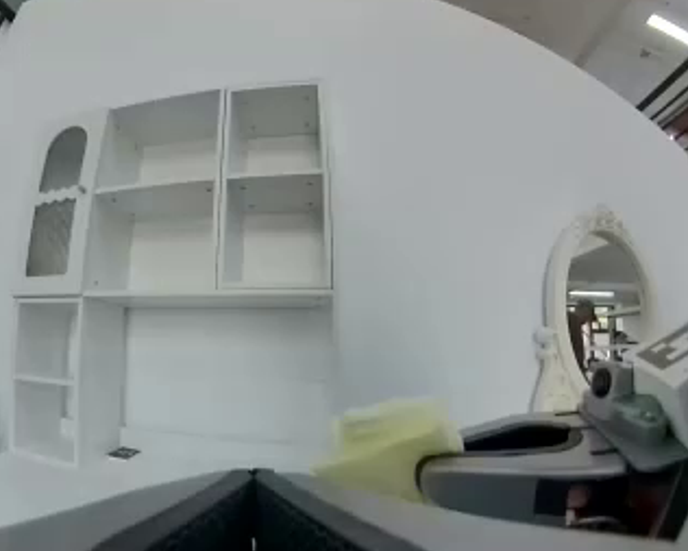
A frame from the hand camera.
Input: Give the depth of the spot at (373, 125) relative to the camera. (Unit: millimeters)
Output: 1192 millimeters, roughly.
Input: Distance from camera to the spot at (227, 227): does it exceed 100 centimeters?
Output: no
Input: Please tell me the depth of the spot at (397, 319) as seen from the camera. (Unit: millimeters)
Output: It's roughly 1043 millimeters from the lens.
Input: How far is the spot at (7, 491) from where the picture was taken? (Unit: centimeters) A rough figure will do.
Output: 39 centimeters, roughly.
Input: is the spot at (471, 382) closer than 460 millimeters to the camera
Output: no
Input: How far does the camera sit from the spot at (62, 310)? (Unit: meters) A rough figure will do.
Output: Maybe 0.83 meters.
